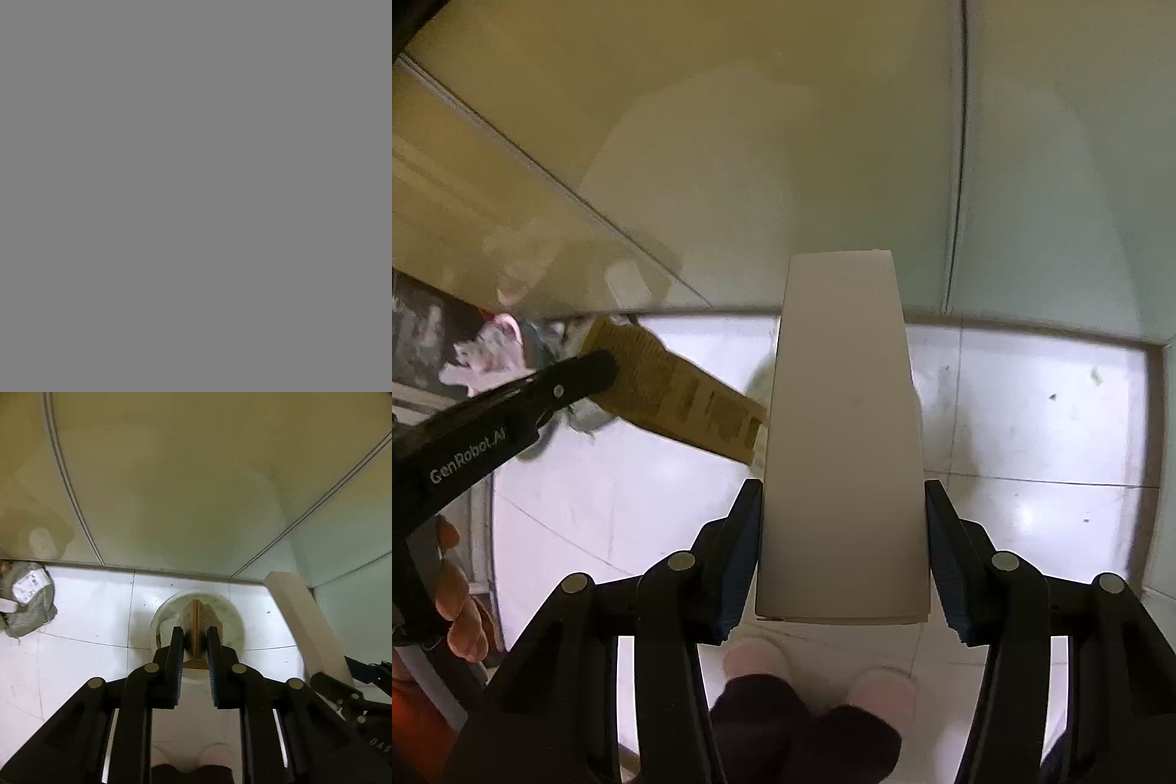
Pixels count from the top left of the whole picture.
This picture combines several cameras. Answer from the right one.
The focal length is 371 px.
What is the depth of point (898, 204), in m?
0.218
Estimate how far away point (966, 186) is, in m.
0.186
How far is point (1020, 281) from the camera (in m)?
0.283
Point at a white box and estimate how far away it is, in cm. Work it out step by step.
Location: (844, 435)
Edges: (768, 438), (921, 438)
Size in the image = 921 - 768 = 153 px
Real size ~ 4.9 cm
Distance = focal length * real size / size in the image = 371 * 4.9 / 153 = 11.9 cm
